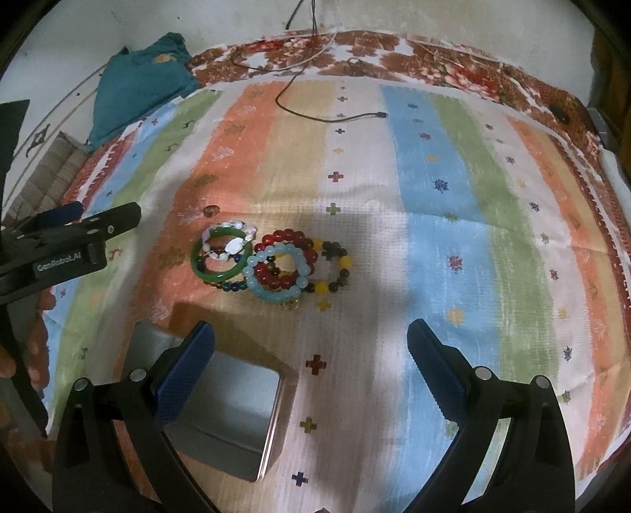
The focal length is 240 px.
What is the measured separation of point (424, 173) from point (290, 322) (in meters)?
0.262

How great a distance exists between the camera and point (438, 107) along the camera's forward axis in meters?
0.394

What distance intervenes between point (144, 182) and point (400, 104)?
0.513m

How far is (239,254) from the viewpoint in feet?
0.873

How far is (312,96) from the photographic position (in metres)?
0.420

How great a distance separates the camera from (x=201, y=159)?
353 mm

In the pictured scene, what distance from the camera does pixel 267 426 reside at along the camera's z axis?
0.137m

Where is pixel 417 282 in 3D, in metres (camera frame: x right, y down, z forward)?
(0.105, 0.024, 0.233)

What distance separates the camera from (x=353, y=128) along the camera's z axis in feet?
1.173

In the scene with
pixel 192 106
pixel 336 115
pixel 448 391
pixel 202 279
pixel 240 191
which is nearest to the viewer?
pixel 448 391

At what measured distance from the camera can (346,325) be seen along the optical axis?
0.221 meters

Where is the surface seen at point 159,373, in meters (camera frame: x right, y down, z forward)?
(-0.056, 0.041, 0.067)

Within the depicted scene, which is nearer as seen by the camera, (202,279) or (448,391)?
(448,391)

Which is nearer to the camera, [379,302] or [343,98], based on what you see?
[379,302]

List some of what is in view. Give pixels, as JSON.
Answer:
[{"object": "small ring", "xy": [212, 210]}, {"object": "open silver metal tin", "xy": [233, 410]}, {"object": "light blue beaded bracelet", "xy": [276, 290]}, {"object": "green bangle", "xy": [218, 276]}]

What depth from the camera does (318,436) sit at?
0.173 m

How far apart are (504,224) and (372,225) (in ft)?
0.638

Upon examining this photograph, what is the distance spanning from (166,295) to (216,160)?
0.748 feet
